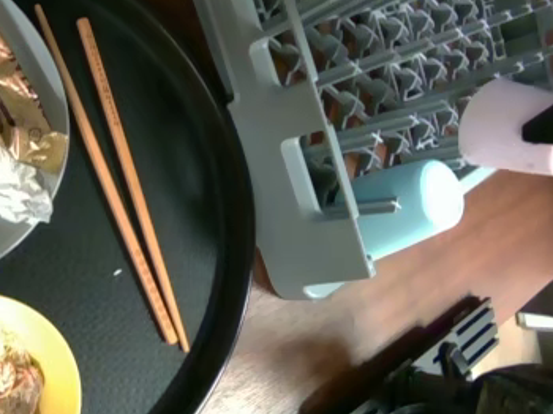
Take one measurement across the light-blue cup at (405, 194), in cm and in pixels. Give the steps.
Actual size ≈ 6.3 cm
Edge pixels: (396, 166), (421, 241)
Size in pixels = √((421 − 396)² + (241 − 166)²) = 79 px
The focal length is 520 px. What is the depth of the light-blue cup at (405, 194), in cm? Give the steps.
Depth = focal length × actual size ÷ size in pixels = 520 × 6.3 ÷ 79 = 41.5 cm
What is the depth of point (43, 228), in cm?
32.2
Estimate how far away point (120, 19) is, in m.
0.357
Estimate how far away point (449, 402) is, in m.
0.443
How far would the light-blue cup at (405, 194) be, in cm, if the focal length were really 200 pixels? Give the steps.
Depth = focal length × actual size ÷ size in pixels = 200 × 6.3 ÷ 79 = 15.9 cm
